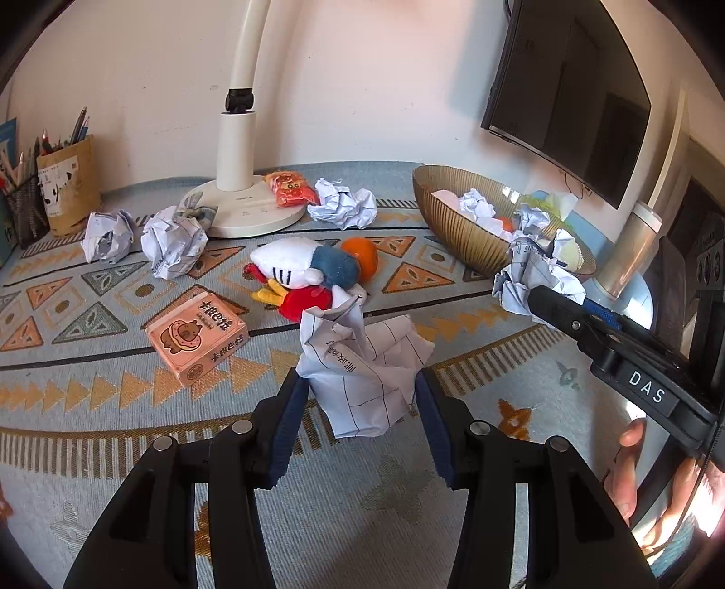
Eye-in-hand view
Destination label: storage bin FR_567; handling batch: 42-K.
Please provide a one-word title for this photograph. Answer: Tidying
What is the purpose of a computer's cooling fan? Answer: A cooling fan moves air through the computer to carry heat away from its components.
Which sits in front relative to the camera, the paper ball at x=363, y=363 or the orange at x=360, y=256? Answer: paper ball
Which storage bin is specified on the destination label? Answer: Storage bin FR_567.
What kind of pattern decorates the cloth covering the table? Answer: The cloth is decorated with bands of geometric shapes, including triangles and diamonds.
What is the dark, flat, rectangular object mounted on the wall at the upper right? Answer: It is a flat screen, such as a television or monitor.
